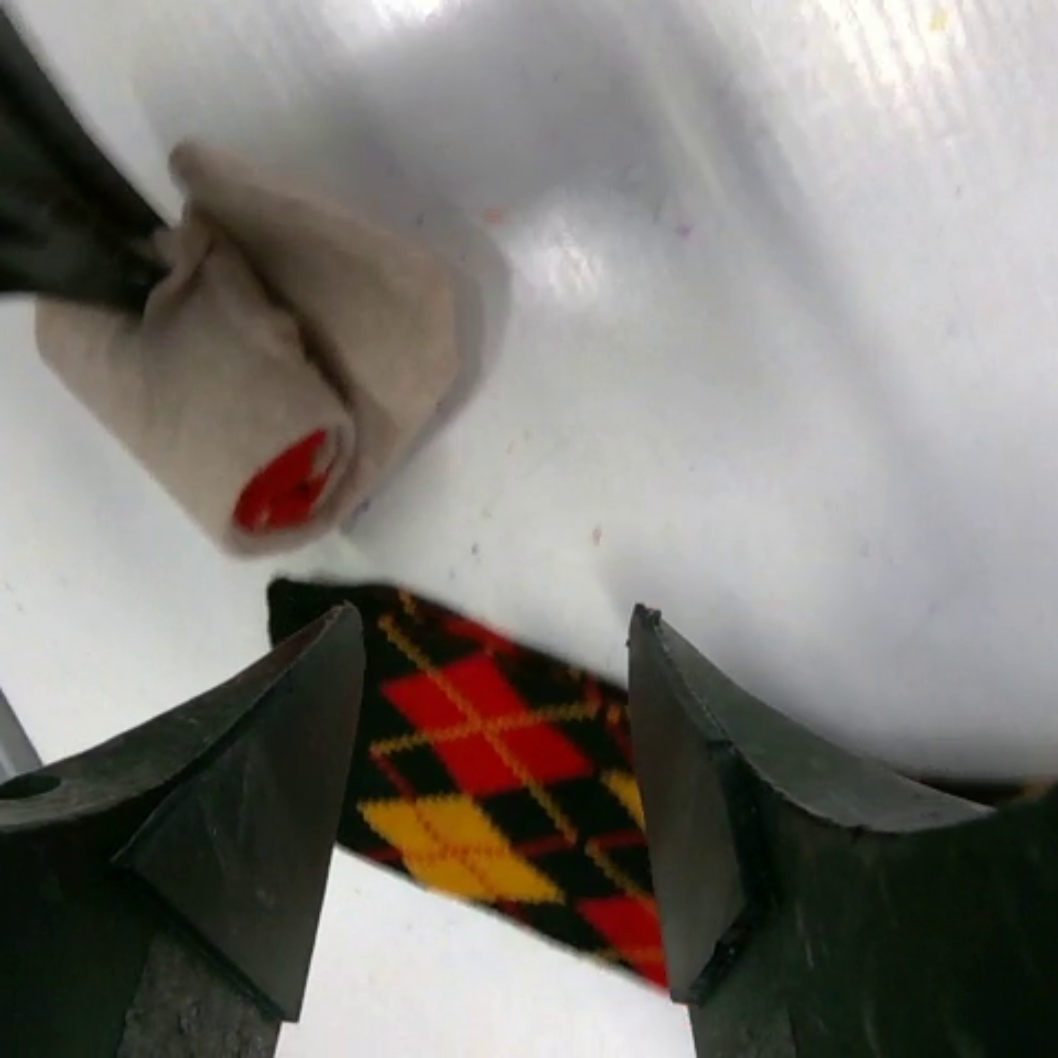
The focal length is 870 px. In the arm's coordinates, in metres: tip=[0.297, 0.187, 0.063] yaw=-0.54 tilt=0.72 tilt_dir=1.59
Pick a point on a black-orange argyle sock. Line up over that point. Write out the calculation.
Black-orange argyle sock: at (492, 783)
Going straight down, the gripper lands at: (603, 546)
Error right in the image ≈ -0.024 m
Error up in the image ≈ -0.062 m
Image right, in the arm's axes = (cos(yaw), sin(yaw)) = (cos(-0.54), sin(-0.54)) = (0.858, -0.514)
Image up, in the arm's axes = (-sin(yaw), cos(yaw)) = (0.514, 0.858)
Move = error right × image right + error up × image up = -0.024 × (0.858, -0.514) + (-0.062) × (0.514, 0.858) = (-0.052, -0.041) m
New position = tip + move = (0.297, 0.187) + (-0.052, -0.041) = (0.245, 0.146) m
Distance to move = √((-0.052)² + (-0.041)²) = 0.066 m
Lined up before the move (within 0.02 m)? 0.066 ≥ 0.02, so no
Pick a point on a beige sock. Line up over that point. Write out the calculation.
Beige sock: at (287, 364)
Going straight down, the gripper lands at: (603, 546)
Error right in the image ≈ -0.064 m
Error up in the image ≈ 0.040 m
Image right, in the arm's axes = (cos(yaw), sin(yaw)) = (cos(-0.54), sin(-0.54)) = (0.858, -0.514)
Image up, in the arm's axes = (-sin(yaw), cos(yaw)) = (0.514, 0.858)
Move = error right × image right + error up × image up = -0.064 × (0.858, -0.514) + 0.040 × (0.514, 0.858) = (-0.034, 0.067) m
New position = tip + move = (0.297, 0.187) + (-0.034, 0.067) = (0.263, 0.254) m
Distance to move = √((-0.034)² + 0.067²) = 0.075 m
Lined up before the move (within 0.02 m)? 0.075 ≥ 0.02, so no
